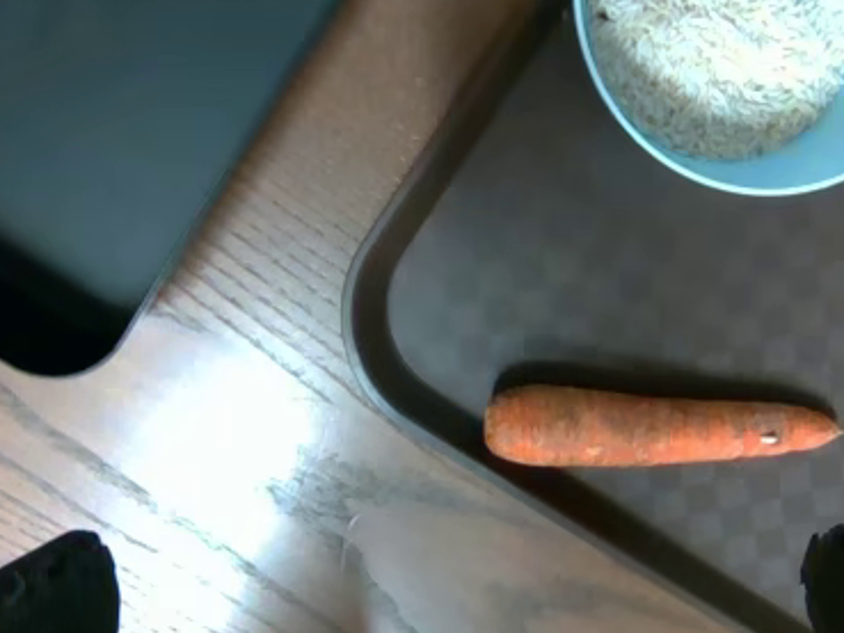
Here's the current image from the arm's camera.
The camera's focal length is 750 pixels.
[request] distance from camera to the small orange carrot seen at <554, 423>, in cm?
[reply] 25.2 centimeters
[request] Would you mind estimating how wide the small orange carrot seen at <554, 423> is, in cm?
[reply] 2.2 centimeters
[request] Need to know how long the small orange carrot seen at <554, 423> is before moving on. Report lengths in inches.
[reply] 5.1 inches
